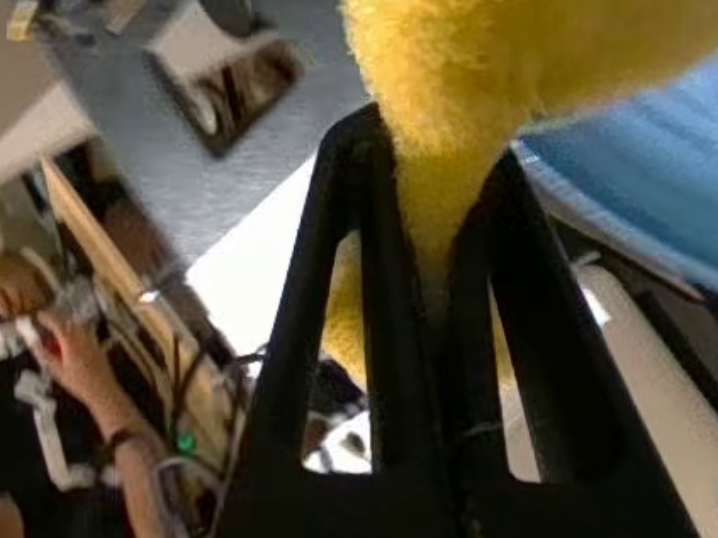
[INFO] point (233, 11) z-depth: 39.0 cm.
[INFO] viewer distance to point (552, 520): 8.1 cm.
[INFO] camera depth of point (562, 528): 8.1 cm.
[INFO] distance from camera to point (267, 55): 38.7 cm.
